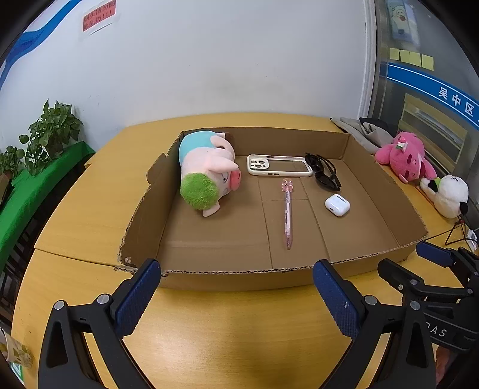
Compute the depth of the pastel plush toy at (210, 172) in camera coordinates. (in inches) 11 inches.
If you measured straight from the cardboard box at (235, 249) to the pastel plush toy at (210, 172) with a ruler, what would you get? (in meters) 0.12 meters.
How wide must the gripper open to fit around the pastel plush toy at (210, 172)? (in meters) 0.10 meters.
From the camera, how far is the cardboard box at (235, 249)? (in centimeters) 26 centimeters.
